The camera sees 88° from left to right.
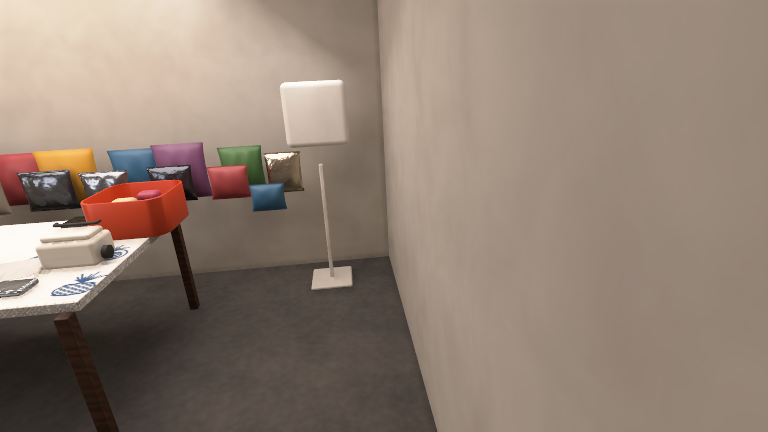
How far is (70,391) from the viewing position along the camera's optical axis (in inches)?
86.05

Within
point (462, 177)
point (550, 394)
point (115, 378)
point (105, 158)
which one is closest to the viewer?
point (550, 394)

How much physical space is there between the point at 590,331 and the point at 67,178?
3307mm

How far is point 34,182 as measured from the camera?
2.691 m

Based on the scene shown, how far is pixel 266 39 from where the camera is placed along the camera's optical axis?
9.414ft

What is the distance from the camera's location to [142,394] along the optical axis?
2140 millimetres

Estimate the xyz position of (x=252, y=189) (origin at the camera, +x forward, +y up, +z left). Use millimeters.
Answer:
(2510, 167, 828)

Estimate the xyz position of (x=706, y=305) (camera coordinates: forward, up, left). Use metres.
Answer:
(0.369, -0.083, -0.299)

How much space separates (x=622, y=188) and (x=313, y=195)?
2.967 metres

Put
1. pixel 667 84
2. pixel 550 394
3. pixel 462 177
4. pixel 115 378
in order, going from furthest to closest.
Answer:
pixel 115 378 > pixel 462 177 > pixel 550 394 > pixel 667 84

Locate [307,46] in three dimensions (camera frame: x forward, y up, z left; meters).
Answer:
(2.914, 1.239, 0.559)

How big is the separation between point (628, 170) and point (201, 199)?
3268mm

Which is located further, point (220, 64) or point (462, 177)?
point (220, 64)

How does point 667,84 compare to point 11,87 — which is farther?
point 11,87

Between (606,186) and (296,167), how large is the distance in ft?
8.414

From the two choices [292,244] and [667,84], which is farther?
[292,244]

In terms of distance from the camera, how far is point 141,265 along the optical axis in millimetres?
3350

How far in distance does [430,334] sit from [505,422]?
89.1 cm

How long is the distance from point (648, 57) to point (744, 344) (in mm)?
285

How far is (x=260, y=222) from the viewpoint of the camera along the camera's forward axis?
333.4cm

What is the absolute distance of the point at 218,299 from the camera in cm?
301.3

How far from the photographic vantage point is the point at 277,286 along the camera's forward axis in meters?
3.155

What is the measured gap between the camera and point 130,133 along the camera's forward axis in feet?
9.799
